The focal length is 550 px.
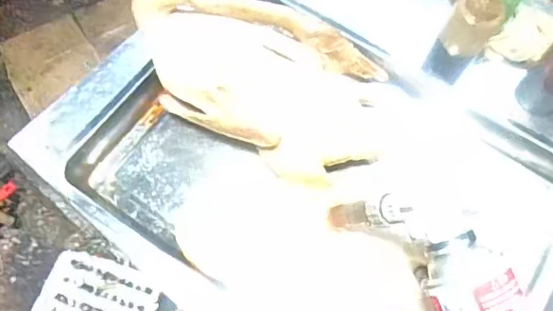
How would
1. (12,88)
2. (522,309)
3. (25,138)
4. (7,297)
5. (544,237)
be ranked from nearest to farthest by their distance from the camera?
(522,309) → (544,237) → (25,138) → (7,297) → (12,88)

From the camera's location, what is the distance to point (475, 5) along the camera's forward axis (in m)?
0.642

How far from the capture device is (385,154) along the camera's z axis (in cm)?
72.4

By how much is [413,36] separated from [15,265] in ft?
3.882

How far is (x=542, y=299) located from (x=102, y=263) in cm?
112.3

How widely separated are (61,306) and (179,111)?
3.101 feet

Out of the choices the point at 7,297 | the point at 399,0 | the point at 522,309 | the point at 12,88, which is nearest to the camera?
the point at 522,309

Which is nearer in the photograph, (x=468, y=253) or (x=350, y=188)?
(x=468, y=253)

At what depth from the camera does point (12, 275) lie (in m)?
1.436

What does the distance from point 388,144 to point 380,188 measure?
0.062m

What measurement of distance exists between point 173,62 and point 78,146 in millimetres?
161

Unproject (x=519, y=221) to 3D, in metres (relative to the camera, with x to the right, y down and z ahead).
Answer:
(0.301, 0.082, 0.680)

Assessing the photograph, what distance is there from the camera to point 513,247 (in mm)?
670

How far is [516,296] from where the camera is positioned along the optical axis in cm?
39.8

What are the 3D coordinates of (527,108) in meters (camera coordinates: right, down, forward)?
(0.348, -0.066, 0.754)

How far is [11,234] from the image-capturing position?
1.467m

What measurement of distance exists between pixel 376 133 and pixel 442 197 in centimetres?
11.8

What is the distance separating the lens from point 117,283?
1.437 metres

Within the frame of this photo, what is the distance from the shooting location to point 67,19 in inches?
68.76

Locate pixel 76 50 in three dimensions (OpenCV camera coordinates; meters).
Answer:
(-0.624, -0.327, 1.704)

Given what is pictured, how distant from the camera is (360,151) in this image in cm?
70.2

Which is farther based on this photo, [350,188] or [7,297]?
[7,297]

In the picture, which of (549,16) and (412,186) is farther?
(549,16)
